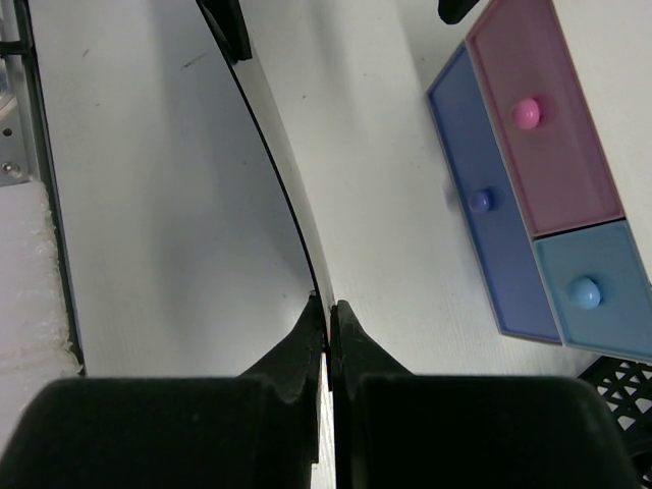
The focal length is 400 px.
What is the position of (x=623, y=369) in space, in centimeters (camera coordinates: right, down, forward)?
(25.8, 10.7, 34.8)

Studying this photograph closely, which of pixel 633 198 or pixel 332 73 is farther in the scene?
pixel 332 73

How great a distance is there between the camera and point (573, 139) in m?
0.21

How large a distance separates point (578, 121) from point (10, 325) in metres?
0.39

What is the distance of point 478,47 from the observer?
0.27 metres

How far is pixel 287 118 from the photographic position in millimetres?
339

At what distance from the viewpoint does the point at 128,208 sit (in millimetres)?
313

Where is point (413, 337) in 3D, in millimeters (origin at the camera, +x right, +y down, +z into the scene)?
(68, 75, 332)

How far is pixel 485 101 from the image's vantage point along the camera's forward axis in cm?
27.7

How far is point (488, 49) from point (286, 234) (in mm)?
196

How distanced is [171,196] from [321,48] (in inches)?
7.17

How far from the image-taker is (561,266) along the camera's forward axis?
249 mm

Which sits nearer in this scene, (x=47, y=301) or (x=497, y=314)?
(x=47, y=301)

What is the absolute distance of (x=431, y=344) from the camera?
0.33m

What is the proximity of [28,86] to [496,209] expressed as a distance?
377mm

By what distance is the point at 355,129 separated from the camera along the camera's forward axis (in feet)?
1.14

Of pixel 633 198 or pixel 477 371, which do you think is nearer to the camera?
pixel 633 198
